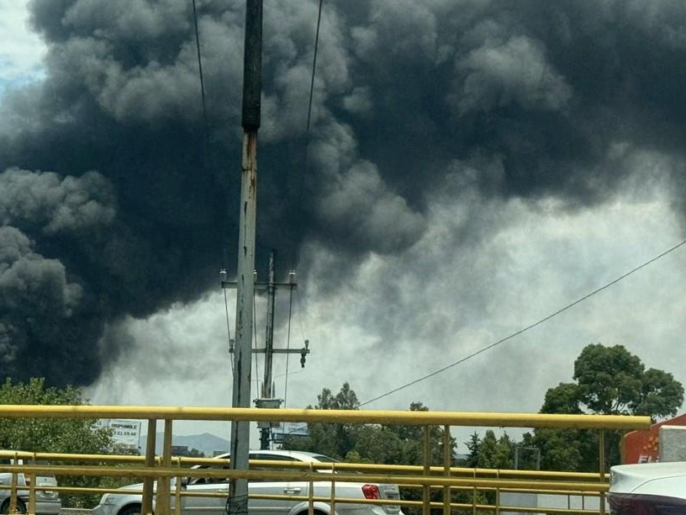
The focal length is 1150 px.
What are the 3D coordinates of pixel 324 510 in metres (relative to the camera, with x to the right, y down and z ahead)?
(-0.21, 2.92, 13.30)

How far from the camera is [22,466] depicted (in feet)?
26.7

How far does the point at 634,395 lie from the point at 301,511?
6917cm

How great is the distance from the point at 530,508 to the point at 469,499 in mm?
23091

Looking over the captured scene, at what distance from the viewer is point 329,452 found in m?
65.7

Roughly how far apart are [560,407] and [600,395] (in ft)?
9.31

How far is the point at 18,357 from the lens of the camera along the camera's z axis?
63.2 m

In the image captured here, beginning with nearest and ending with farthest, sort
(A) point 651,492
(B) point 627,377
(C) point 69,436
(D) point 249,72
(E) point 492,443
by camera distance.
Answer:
1. (A) point 651,492
2. (D) point 249,72
3. (E) point 492,443
4. (C) point 69,436
5. (B) point 627,377

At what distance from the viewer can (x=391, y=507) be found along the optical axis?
15.0 metres

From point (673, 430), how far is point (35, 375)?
198 ft

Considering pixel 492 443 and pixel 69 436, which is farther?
pixel 69 436

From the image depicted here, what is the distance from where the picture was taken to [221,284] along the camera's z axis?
41380mm

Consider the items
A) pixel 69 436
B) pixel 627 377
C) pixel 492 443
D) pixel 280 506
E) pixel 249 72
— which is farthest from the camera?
pixel 627 377

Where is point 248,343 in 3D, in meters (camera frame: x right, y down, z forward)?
(-0.97, 0.88, 11.74)

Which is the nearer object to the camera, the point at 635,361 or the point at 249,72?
the point at 249,72

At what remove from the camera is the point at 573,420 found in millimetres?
7949

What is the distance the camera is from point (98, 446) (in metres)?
59.1

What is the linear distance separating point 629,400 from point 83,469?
75028 mm

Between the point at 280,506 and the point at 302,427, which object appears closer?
the point at 280,506

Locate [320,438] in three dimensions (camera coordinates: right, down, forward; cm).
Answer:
(-137, 1100, 7020)

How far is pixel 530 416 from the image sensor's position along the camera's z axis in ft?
26.1

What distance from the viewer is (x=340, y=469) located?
44.2ft

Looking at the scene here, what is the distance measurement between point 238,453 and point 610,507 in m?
5.72
